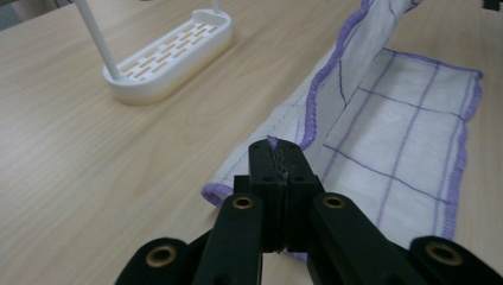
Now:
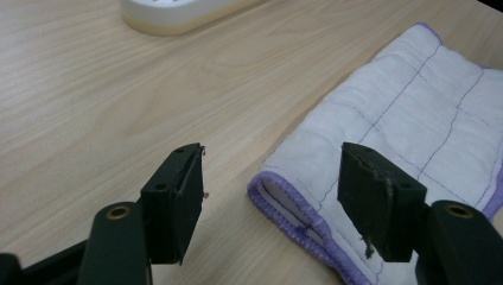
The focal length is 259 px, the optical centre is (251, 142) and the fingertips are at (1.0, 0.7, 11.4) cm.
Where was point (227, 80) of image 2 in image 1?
[208, 127]
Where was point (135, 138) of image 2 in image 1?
[143, 197]
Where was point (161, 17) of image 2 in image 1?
[145, 90]
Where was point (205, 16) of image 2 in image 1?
[181, 76]
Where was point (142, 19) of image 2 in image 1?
[131, 96]
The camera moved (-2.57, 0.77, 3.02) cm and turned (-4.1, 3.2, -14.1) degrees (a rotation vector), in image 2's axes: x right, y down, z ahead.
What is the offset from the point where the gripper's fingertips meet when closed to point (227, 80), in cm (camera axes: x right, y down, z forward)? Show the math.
Match in image 1: (208, 127)
Lens distortion: small
Corrected for the turn = (208, 127) rotated by (4.1, -3.2, 14.1) degrees = (200, 96)
Shift in x = 200 - 227 = -27 px
Pixels from centre = 200 - 251 = -51 px
Depth = (focal length · move right - pixels from centre · move ahead) / shift = (259 · (-2.57) - (-51) · 3.02) / (-27) = (-665.63 - (-154.02)) / (-27) = -511.61 / (-27) = 18.9 cm
Right of the camera = (x - centre x) · depth / focal length = (227 - 251) · 18.9 / 259 = -1.8 cm
Down from the camera = (y - centre y) · depth / focal length = (80 - 142) · 18.9 / 259 = -4.5 cm
Offset = (right, down, depth) - fingertips = (-1.8, -4.5, 18.9) - (1.0, 0.7, 11.4) = (-2.8, -5.2, 7.5) cm
Would closing now pinch that exact spot? no
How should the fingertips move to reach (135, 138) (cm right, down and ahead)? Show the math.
Match in image 1: (143, 197)
Lens distortion: small, but the point shifts too little to triangulate reliably
Estimated depth ≈ 15.1 cm
Right of the camera = (x - centre x) · depth / focal length = (135 - 251) · 15.1 / 259 = -6.8 cm
Down from the camera = (y - centre y) · depth / focal length = (138 - 142) · 15.1 / 259 = -0.2 cm
Offset = (right, down, depth) - fingertips = (-6.8, -0.2, 15.1) - (1.0, 0.7, 11.4) = (-7.8, -0.9, 3.7) cm
Would closing now pinch that exact spot? no
